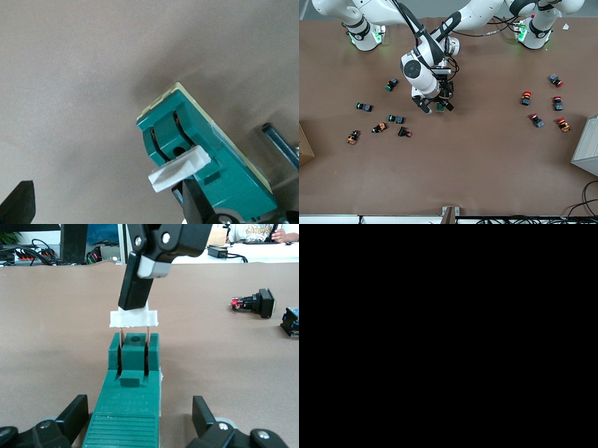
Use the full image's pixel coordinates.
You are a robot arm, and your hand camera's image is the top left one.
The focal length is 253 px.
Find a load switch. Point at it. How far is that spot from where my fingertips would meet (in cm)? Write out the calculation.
Where the fingertips would meet: pixel (108, 184), depth ≈ 16.4 cm
Load switch: pixel (208, 157), depth ≈ 15.9 cm
Forward = object depth − fingertip depth = 15.9 − 16.4 = -0.5 cm
Right of the fingertips ≈ 6.3 cm
Down from the fingertips ≈ -1.9 cm
Total distance = √(forward² + right² + down²) = √((-0.5)² + 6.3² + (-1.9)²) = 6.6 cm
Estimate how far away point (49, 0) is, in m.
0.207
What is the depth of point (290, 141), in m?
0.201
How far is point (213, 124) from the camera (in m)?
0.200
